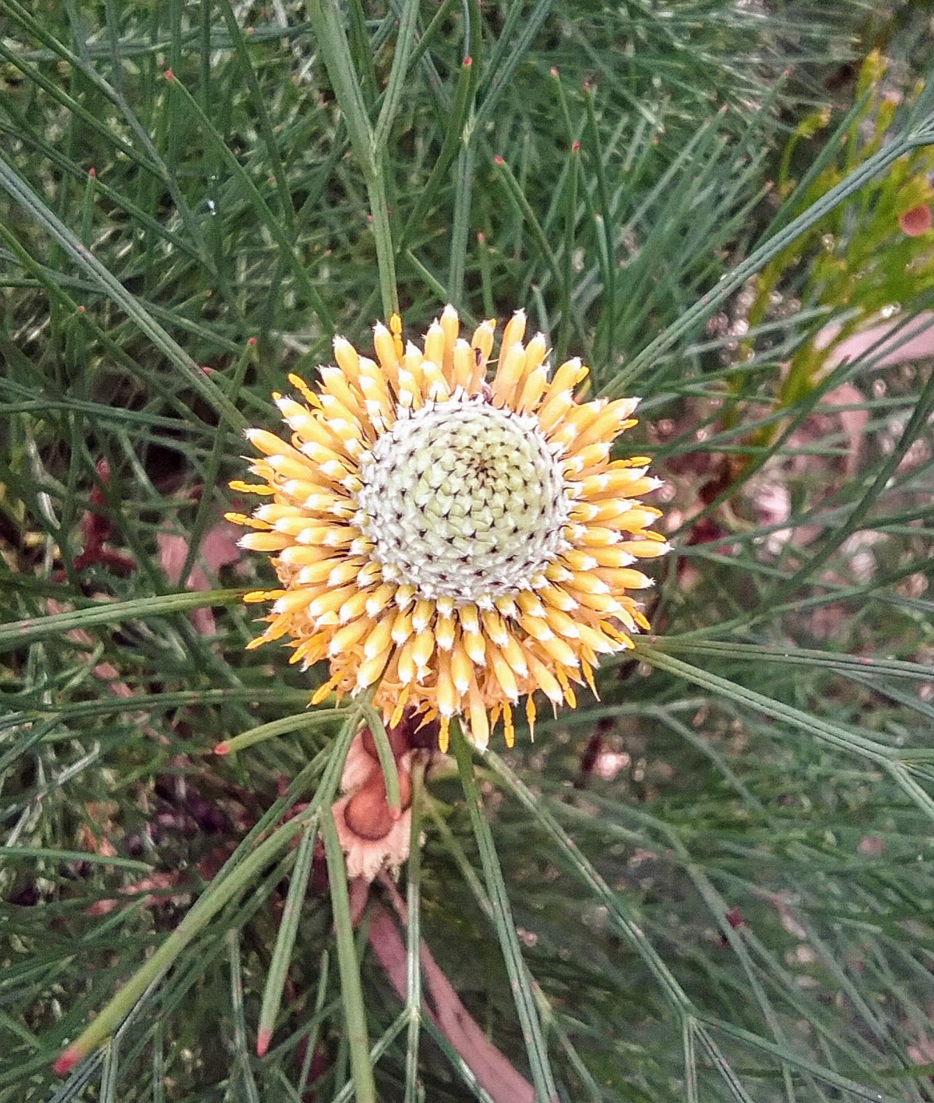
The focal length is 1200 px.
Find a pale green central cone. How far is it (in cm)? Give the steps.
Location: (462, 502)
Endpoints: (363, 484), (566, 517)
Size in pixels = √((566 - 363)² + (517 - 484)²) = 206 px
Actual size ≈ 1.8 cm
Distance = focal length · actual size / size in pixels = 1200 · 1.8 / 206 = 10.5 cm
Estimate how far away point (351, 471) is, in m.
0.109
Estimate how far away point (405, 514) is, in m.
0.104
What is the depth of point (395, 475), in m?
0.105
